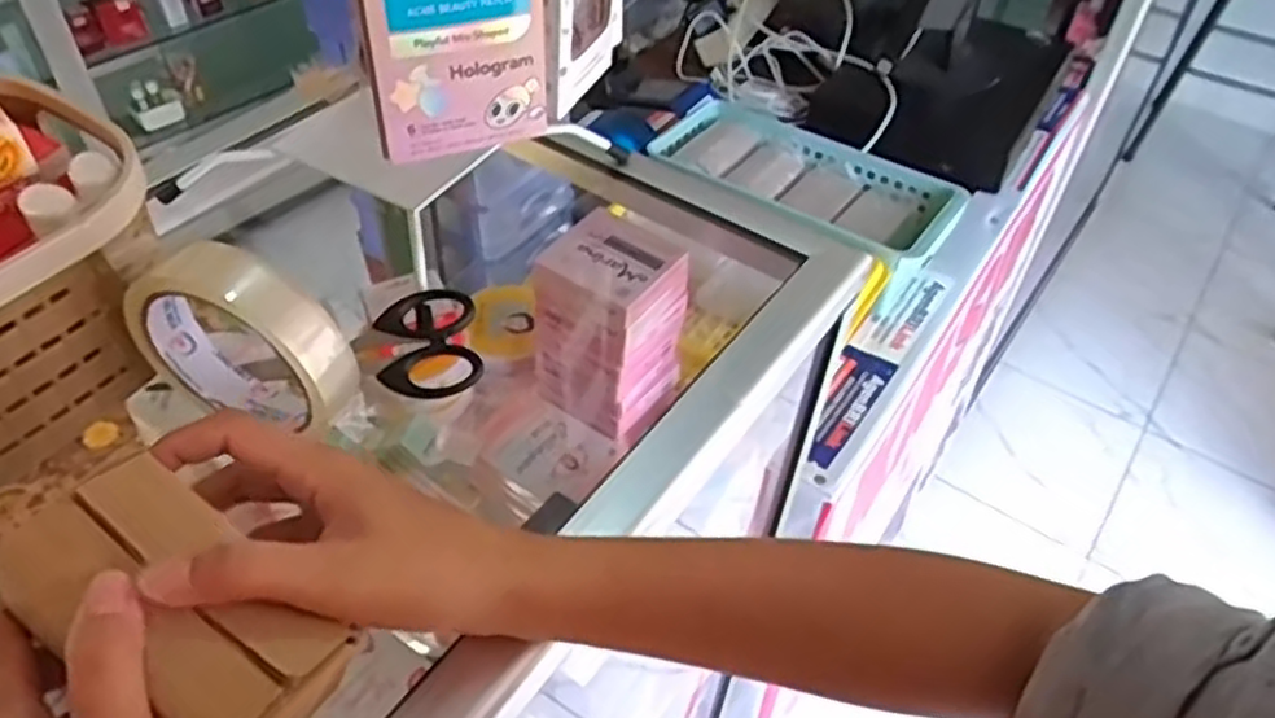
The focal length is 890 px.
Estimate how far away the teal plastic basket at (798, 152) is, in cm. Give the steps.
Endpoints: (668, 129), (948, 234)
Real span ≈ 30.6 cm
Apparent span = √((948 - 668)² + (234 - 129)²) = 299 px
Depth = focal length × real span / apparent span = 890 × 30.6 / 299 = 91.1 cm
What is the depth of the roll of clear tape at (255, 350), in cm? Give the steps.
Endpoints: (131, 338), (348, 340)
Real span ≈ 9.4 cm
Apparent span = √((348 - 131)² + (340 - 338)²) = 217 px
Depth = focal length × real span / apparent span = 890 × 9.4 / 217 = 38.6 cm
